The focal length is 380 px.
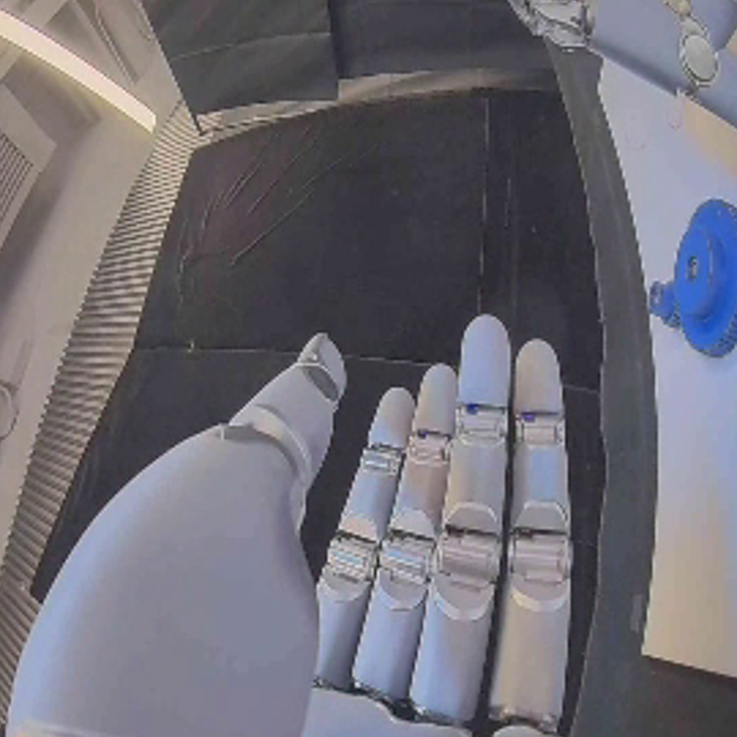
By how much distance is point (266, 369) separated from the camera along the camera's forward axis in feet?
2.89

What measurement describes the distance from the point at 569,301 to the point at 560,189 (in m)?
0.27

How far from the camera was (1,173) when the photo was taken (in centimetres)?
129.4

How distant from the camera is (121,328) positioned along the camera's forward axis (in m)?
1.16

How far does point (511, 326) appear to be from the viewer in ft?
2.53

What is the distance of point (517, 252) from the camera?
2.723ft

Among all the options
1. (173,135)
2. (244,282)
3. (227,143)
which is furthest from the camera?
(173,135)

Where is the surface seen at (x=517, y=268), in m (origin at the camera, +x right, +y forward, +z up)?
(0.334, 0.815, 0.185)

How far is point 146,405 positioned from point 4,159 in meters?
1.70

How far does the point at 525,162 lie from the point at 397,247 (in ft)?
1.31

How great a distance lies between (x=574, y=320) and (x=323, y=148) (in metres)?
0.81

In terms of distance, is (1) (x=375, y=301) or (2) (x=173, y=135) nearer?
(1) (x=375, y=301)

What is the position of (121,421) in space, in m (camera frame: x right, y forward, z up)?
(-0.754, 0.957, -0.104)

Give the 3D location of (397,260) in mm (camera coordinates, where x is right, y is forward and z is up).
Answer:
(72, 897, 207)

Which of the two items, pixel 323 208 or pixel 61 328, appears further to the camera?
pixel 61 328

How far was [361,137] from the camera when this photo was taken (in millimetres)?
1096

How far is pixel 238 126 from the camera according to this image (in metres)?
1.33

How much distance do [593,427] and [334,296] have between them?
611 millimetres

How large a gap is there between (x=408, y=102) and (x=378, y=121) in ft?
0.37

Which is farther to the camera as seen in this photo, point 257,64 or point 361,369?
point 257,64

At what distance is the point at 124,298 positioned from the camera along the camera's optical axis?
1.22 m

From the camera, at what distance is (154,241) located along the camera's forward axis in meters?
1.28

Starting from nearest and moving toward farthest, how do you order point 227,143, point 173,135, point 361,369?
point 361,369 → point 227,143 → point 173,135
